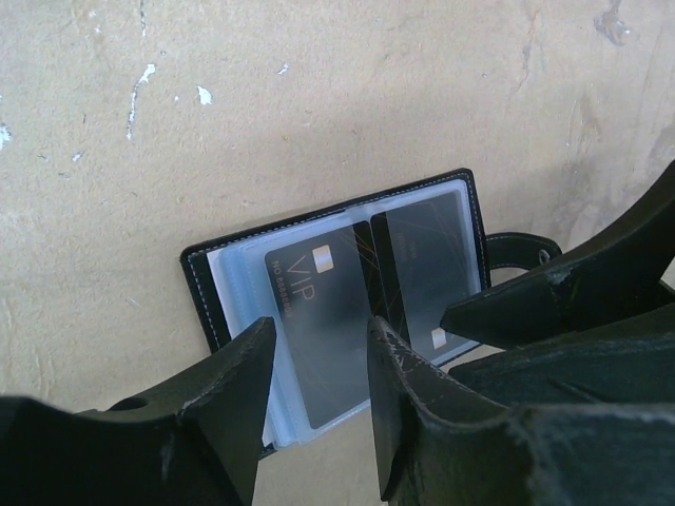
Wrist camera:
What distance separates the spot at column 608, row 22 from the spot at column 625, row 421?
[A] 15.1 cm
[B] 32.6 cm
[B] 32.6 cm
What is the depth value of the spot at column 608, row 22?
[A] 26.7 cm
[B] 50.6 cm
[A] 26.7 cm
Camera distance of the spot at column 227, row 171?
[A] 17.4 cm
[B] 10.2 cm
[A] 17.4 cm
